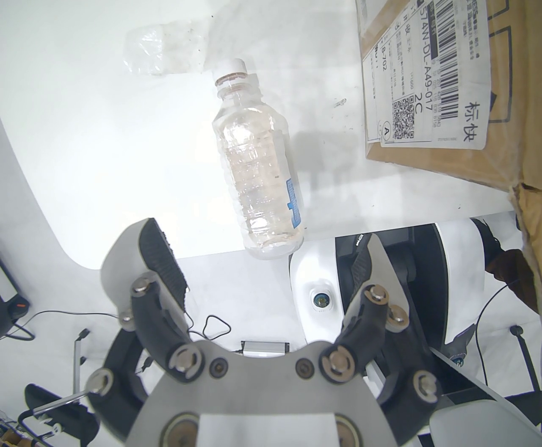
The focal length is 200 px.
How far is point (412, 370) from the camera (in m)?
0.07
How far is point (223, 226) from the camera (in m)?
0.26
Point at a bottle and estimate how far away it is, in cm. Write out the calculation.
Pixel: (253, 139)
Opposite edges: (233, 59), (282, 256)
Size in pixels = sqrt((282 - 233)^2 + (256 - 59)^2) = 203 px
Physical size ≈ 17.8 cm
Distance from the camera = focal length * physical size / size in pixels = 200 * 17.8 / 203 = 17.5 cm
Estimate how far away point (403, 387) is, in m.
0.06
